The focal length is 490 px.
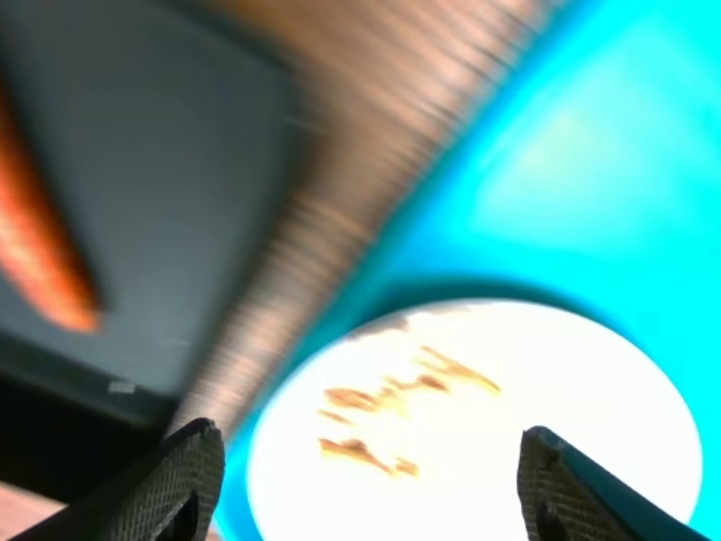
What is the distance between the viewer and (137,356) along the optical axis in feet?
0.677

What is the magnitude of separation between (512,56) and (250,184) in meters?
0.100

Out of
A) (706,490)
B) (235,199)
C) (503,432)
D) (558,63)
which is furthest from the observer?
(706,490)

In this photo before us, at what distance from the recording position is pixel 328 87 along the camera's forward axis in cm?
16.6

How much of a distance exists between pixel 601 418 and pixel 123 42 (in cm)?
23.2

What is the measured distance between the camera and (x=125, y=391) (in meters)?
0.214

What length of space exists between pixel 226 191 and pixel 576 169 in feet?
0.413

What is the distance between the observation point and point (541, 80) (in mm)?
160

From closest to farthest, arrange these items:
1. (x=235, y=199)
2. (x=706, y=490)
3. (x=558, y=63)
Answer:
1. (x=558, y=63)
2. (x=235, y=199)
3. (x=706, y=490)

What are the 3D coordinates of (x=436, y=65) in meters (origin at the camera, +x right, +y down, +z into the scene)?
(0.025, -0.069, 0.163)

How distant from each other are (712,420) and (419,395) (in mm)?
139

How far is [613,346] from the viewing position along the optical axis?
0.190 meters

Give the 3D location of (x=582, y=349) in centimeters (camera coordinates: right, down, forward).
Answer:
(8.9, 3.2, 19.2)

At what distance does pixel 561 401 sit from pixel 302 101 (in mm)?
157

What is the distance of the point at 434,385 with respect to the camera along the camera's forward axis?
0.631ft

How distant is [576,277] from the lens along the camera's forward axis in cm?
18.8

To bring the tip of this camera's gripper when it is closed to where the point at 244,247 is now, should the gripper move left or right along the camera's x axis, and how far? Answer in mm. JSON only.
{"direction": "left", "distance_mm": 45}

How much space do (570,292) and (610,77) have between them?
79 mm

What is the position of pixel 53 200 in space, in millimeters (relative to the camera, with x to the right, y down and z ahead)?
(-112, -26, 180)

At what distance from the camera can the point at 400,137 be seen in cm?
17.2

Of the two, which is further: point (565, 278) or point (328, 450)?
point (328, 450)

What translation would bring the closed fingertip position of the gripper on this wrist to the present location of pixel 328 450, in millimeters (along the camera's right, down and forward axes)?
(-15, 43, 115)

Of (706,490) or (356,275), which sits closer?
(356,275)

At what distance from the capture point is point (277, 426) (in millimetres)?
198

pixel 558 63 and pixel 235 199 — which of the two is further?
pixel 235 199

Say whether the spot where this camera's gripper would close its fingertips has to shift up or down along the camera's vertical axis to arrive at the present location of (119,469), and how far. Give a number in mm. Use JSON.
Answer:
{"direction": "down", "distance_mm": 52}

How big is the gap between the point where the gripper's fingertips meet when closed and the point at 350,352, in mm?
94
